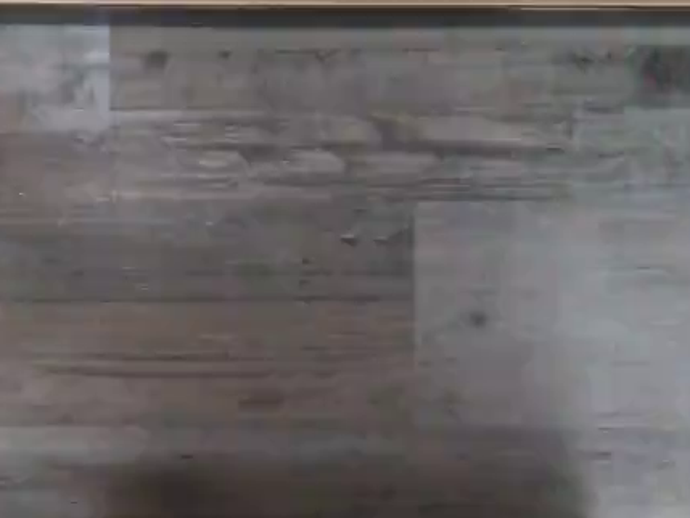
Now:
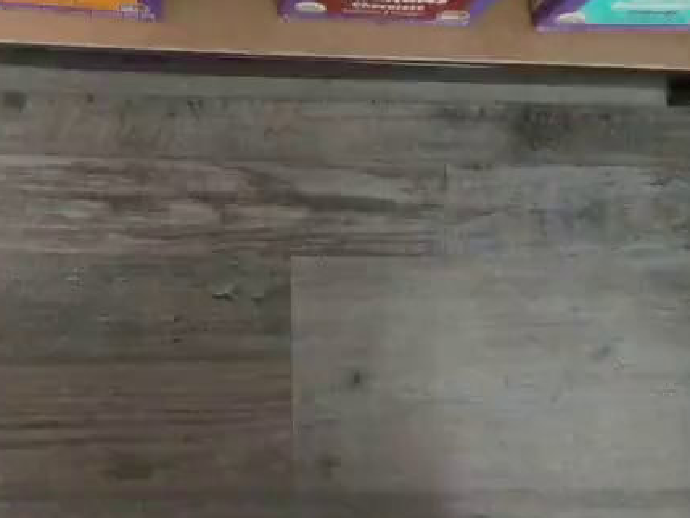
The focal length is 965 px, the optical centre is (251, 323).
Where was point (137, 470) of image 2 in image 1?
[268, 402]
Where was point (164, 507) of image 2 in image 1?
[294, 437]
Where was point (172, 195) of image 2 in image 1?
[302, 144]
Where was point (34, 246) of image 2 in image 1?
[174, 194]
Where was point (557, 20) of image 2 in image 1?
out of view
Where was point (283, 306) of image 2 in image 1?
[407, 249]
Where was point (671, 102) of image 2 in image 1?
out of view
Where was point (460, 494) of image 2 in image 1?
[582, 432]
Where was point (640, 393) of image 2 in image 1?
out of view
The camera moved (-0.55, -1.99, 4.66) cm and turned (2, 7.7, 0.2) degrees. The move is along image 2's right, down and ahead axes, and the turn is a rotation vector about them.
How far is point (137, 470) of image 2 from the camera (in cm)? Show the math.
Match in image 1: (268, 402)
Lens distortion: small
With the camera's turn undone = (268, 402) rotated by (-2, -7.7, -0.2) degrees = (138, 437)
Shift in y = 437 − 470 = -33 px
Pixels from centre = 437 − 323 = 114 px
Depth = (focal length × move down − pixels from centre × move ahead) ÷ shift = (965 × (-1.99) − 114 × 4.66) ÷ (-33) = (-1920.35 − 531.24) ÷ (-33) = -2451.59 ÷ (-33) = 74.3 cm
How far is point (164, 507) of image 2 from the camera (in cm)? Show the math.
Match in image 1: (294, 437)
Lens distortion: small
With the camera's turn undone = (294, 437) rotated by (-2, -7.7, -0.2) degrees = (164, 472)
Shift in y = 472 − 507 = -35 px
Pixels from centre = 472 − 323 = 149 px
Depth = (focal length × move down − pixels from centre × move ahead) ÷ shift = (965 × (-1.99) − 149 × 4.66) ÷ (-35) = (-1920.35 − 694.34) ÷ (-35) = -2614.69 ÷ (-35) = 74.7 cm
